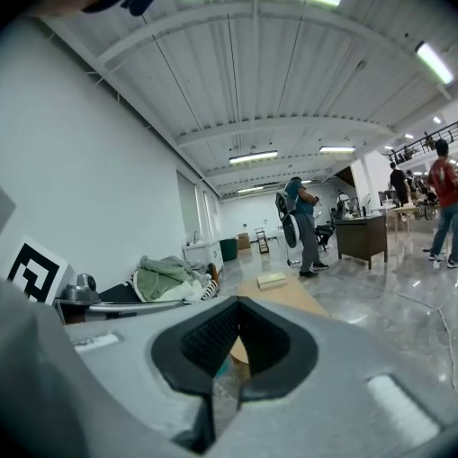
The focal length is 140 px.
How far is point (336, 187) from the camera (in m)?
4.313
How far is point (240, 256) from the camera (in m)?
4.181
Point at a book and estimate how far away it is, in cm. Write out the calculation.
Position in the image: (269, 281)
Edges: (258, 283), (286, 278)
Span in pixels = √((286 - 258)² + (283 - 278)²) = 28 px
True span ≈ 21.0 cm
Depth = focal length × true span / span in pixels = 140 × 21.0 / 28 = 105.0 cm
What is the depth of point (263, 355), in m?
0.066
